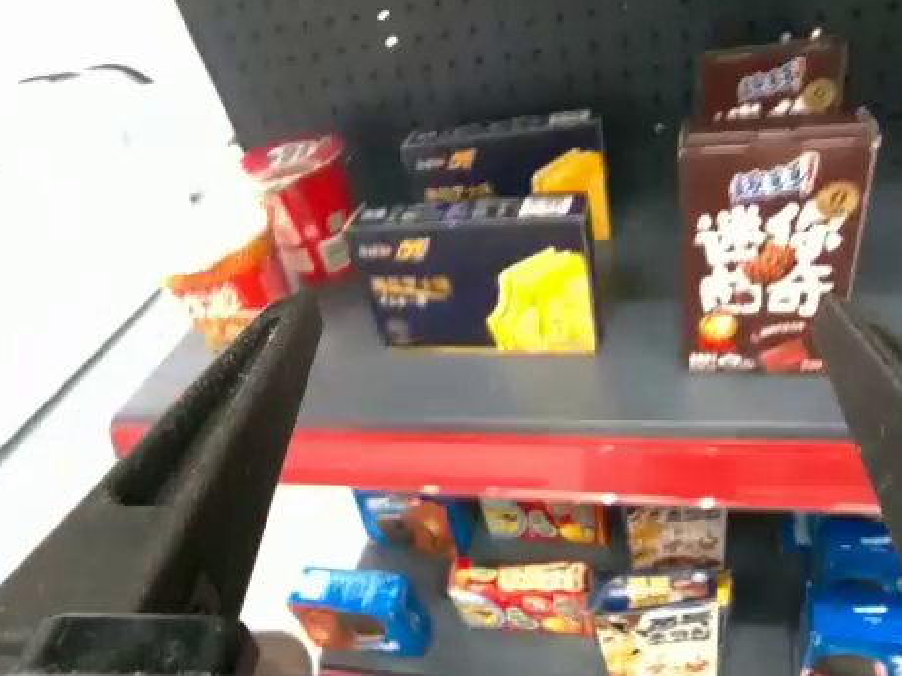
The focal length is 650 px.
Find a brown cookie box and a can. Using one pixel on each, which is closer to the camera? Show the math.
Brown cookie box: pixel (776, 176), depth ≈ 31.0 cm
Can: pixel (293, 167), depth ≈ 51.0 cm
Comparison: 31.0 < 51.0
Closer to the camera: brown cookie box
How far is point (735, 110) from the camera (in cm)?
43.4
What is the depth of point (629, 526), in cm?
68.4
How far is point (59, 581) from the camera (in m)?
0.07
